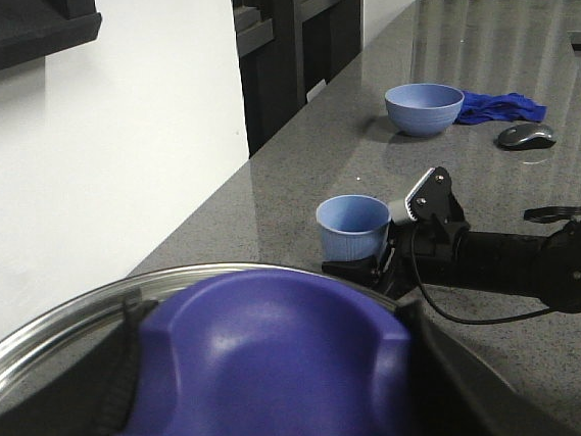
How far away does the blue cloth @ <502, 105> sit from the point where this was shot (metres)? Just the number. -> 0.979
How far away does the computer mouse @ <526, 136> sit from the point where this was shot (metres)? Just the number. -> 0.856
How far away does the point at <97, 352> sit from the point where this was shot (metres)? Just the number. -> 0.085
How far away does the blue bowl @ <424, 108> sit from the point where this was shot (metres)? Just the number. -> 0.872
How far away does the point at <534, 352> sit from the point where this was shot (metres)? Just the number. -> 0.499
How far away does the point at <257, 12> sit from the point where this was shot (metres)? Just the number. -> 1.538
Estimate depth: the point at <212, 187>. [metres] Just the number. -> 0.809
